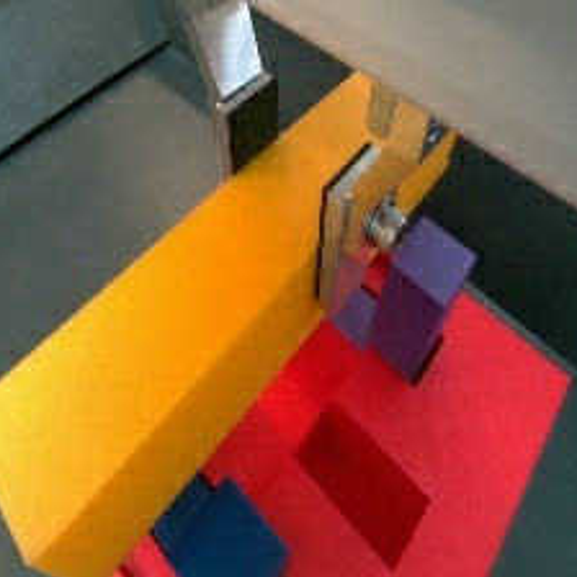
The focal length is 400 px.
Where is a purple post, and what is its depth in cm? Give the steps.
Position in the image: (426, 276)
Edges: (385, 283), (448, 313)
Size in the image = √((448 - 385)² + (313 - 283)²) = 70 px
Actual size ≈ 3.1 cm
Distance from the camera = focal length · actual size / size in the image = 400 · 3.1 / 70 = 17.7 cm
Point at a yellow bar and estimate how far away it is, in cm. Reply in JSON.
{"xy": [94, 434], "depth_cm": 9.3}
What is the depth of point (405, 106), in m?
0.096
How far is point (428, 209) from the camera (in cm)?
31.4
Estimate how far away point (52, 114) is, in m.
0.394
